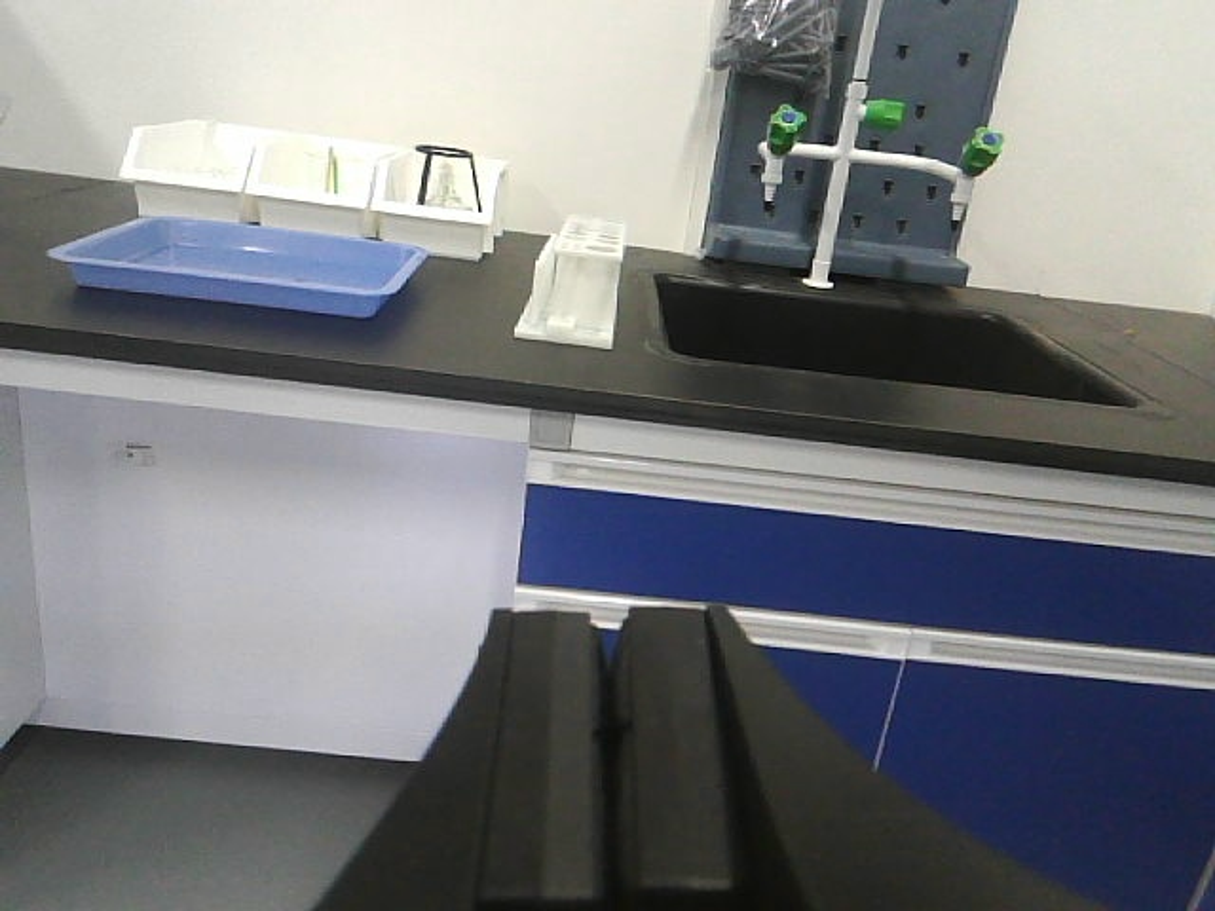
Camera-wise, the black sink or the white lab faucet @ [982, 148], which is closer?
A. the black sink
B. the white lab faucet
B. the white lab faucet
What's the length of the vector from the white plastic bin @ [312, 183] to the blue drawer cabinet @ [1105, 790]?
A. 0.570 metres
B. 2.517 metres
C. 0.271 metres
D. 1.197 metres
D. 1.197 metres
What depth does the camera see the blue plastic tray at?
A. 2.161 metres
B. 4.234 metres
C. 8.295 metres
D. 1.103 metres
D. 1.103 metres
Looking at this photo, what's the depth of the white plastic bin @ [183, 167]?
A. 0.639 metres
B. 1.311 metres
B. 1.311 metres
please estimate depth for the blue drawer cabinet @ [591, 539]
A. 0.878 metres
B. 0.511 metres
A. 0.878 metres
